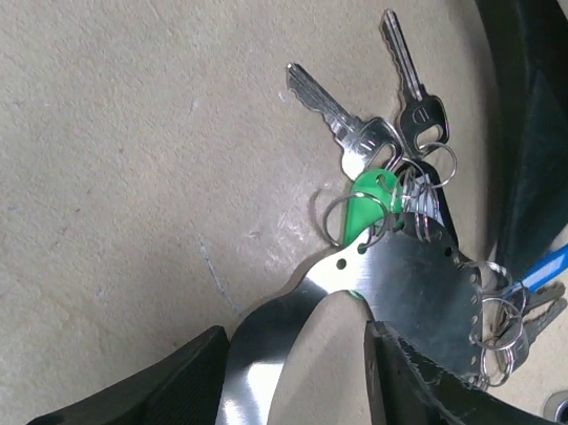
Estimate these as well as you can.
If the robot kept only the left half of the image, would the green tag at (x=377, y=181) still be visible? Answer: no
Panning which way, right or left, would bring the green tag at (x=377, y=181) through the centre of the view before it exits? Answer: right
